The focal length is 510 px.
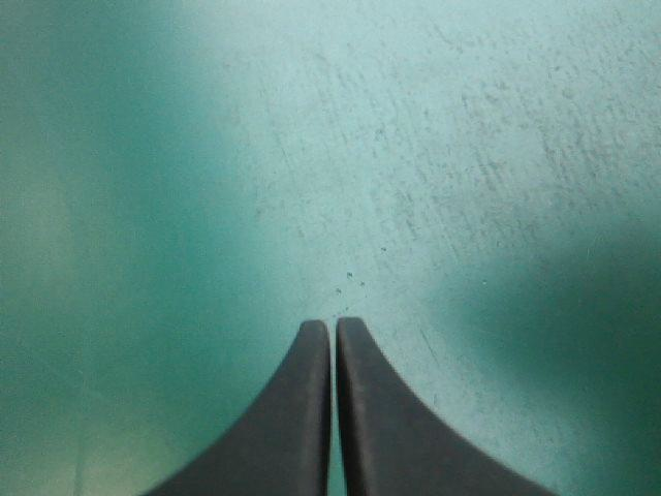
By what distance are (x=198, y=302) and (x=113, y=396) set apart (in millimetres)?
74

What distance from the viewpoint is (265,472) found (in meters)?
0.063

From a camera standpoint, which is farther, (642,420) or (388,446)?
(642,420)

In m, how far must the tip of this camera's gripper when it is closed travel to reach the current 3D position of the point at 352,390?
0.035

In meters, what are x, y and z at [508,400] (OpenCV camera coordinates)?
(0.112, 0.109, 0.315)

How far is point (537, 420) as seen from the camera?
312mm

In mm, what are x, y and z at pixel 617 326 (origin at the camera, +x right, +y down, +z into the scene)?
(187, 67, 332)

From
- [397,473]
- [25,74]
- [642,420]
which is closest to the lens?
[397,473]

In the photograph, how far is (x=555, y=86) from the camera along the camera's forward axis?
0.398 metres

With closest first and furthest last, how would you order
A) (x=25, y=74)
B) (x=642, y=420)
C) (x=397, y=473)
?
1. (x=397, y=473)
2. (x=642, y=420)
3. (x=25, y=74)

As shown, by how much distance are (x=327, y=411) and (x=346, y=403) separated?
0.047ft

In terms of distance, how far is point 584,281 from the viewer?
342 millimetres

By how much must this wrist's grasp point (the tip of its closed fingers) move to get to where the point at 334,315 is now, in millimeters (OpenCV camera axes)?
(4, 29, 214)

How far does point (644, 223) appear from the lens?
357 mm

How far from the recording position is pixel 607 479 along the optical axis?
0.300m

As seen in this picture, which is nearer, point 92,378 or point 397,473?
point 397,473

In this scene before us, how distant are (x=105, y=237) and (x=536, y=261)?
294 millimetres

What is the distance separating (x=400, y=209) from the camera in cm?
36.1

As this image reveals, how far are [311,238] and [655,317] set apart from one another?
0.229 metres

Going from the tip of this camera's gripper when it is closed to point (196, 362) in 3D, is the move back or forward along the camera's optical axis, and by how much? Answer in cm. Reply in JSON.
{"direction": "forward", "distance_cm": 20.3}

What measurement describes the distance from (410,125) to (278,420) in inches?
13.15

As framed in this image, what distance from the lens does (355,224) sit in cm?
35.7

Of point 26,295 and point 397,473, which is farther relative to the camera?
point 26,295

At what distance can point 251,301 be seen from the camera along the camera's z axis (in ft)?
1.108

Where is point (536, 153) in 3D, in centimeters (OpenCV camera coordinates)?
(15.4, -5.1, 37.7)

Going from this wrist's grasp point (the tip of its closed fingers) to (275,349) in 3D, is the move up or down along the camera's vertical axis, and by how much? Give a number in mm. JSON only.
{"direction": "down", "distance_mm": 50}

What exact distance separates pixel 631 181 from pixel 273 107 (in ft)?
0.873
